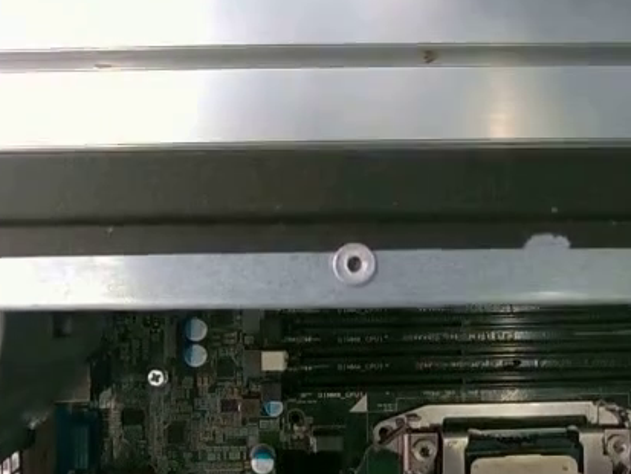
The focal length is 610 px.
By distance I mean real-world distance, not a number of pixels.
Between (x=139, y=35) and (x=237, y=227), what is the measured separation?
20.0 cm

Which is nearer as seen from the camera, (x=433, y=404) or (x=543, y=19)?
(x=433, y=404)

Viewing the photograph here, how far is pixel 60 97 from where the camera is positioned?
239mm

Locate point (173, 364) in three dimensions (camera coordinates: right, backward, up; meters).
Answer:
(-0.051, -0.214, -0.046)

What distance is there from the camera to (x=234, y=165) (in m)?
0.070

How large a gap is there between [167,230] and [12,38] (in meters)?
0.213

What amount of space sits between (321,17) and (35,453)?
194 mm

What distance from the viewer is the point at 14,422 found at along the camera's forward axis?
0.135 meters

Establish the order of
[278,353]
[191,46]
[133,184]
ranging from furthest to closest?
1. [191,46]
2. [278,353]
3. [133,184]

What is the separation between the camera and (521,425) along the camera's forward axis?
0.729 ft

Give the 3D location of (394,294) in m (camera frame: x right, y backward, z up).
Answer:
(0.009, -0.073, -0.007)

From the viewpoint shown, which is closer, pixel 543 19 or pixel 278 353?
pixel 278 353

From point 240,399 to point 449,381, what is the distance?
2.97 inches

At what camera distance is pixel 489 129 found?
257mm

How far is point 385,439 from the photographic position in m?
0.218

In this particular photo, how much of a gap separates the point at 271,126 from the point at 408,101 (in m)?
0.058

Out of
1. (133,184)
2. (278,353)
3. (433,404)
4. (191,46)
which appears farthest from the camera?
(191,46)

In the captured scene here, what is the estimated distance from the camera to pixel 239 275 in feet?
0.232

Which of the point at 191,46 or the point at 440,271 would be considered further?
the point at 191,46

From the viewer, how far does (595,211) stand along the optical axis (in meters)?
0.074

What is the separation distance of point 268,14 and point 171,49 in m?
0.042

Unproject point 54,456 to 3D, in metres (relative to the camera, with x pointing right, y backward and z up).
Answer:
(-0.087, -0.193, -0.073)

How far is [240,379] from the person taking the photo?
216 millimetres
